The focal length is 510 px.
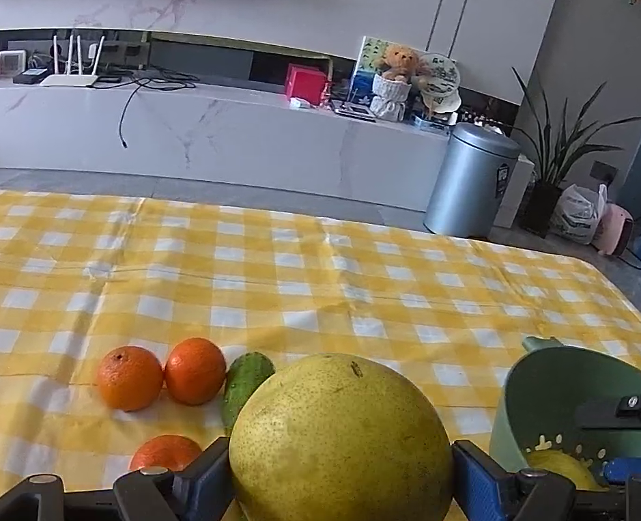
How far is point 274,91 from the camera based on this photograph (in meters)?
1.875

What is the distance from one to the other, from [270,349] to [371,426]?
0.952ft

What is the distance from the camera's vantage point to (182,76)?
1795 mm

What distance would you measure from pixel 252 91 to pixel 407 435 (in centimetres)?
186.5

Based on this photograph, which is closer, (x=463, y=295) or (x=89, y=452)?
(x=89, y=452)

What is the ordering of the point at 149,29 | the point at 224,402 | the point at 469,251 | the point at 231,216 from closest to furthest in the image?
the point at 224,402
the point at 231,216
the point at 469,251
the point at 149,29

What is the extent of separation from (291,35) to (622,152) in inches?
66.55

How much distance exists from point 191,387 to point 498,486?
248 millimetres

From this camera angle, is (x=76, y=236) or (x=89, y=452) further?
(x=76, y=236)

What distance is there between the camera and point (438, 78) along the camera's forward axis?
1890 mm

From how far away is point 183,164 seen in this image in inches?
66.84

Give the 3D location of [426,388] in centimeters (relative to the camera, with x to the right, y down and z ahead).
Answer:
(8.5, 10.1, 39.1)

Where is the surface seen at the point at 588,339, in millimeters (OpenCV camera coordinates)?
(305, 83, 522)

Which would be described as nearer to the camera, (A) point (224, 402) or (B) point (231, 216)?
(A) point (224, 402)

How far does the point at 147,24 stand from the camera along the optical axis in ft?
5.497

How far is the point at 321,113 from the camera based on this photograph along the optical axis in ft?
5.602

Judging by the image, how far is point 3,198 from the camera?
1.732ft

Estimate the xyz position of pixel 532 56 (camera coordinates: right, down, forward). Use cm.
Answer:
(87.9, -90.0, 193.1)

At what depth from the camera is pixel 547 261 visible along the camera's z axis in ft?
2.293

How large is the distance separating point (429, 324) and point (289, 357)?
0.153m

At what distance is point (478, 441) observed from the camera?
346mm

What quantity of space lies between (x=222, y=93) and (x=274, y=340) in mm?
1499

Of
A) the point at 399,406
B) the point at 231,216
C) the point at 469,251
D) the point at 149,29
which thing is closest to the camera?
the point at 399,406
